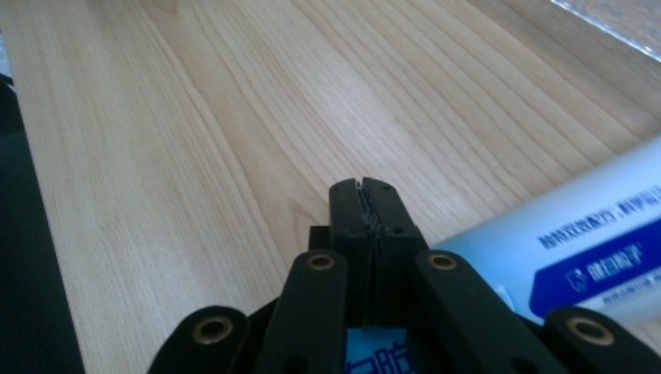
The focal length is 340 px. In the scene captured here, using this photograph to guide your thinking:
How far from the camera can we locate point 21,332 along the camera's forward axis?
5.45 inches

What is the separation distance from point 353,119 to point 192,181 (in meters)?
0.076

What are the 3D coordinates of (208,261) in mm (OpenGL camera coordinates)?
(-49, -30, -136)

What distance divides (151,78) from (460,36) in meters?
0.155

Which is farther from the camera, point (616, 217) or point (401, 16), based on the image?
point (401, 16)

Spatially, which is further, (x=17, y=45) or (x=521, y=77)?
(x=17, y=45)

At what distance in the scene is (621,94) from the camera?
0.132 m

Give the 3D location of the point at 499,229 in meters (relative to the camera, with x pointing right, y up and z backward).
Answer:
(0.047, -0.012, -0.094)

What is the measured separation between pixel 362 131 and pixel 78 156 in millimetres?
139

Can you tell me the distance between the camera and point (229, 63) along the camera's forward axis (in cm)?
17.1

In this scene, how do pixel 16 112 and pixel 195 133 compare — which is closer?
pixel 195 133

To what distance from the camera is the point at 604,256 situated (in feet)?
0.280

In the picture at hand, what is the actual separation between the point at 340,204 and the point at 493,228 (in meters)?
0.044

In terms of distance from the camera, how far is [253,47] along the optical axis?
0.565 ft

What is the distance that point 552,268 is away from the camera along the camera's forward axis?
8.5cm

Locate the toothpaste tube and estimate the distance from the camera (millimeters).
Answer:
[579, 240], 87 millimeters

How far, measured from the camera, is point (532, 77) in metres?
0.141

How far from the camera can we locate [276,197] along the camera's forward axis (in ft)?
0.462
